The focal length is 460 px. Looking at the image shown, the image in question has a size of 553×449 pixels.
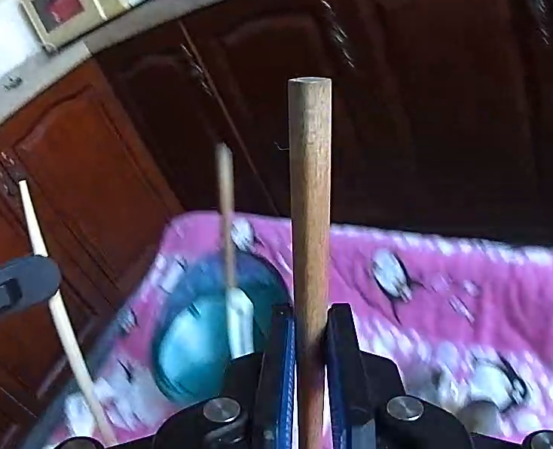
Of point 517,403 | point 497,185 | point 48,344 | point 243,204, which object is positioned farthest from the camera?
point 243,204

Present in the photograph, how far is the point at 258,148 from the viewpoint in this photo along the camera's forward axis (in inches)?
47.35

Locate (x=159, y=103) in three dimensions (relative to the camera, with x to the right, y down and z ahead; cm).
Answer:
(-33.2, -33.6, 124.9)

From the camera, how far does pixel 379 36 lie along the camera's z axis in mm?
827

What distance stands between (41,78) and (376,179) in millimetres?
931

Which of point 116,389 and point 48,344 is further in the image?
point 48,344

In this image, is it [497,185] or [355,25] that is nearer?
[355,25]

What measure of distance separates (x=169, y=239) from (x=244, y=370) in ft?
1.747

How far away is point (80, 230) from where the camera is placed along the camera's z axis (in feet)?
4.091

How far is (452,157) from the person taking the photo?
944 mm

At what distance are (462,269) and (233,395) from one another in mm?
315

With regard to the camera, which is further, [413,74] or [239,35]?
[239,35]

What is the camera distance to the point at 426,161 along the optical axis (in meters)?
0.986

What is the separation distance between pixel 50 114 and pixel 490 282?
3.873ft

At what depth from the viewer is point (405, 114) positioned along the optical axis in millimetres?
928

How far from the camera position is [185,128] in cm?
127.3

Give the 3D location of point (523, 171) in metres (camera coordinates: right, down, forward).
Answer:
(0.519, -0.108, 0.879)

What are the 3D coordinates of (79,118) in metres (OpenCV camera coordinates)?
(-0.565, -0.295, 1.220)

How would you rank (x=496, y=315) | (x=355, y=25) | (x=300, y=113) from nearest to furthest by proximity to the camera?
(x=300, y=113), (x=496, y=315), (x=355, y=25)

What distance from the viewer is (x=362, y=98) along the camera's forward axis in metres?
0.950

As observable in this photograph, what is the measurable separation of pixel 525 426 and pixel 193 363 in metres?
0.260

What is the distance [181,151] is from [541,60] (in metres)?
1.006

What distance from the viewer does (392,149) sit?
1.007m
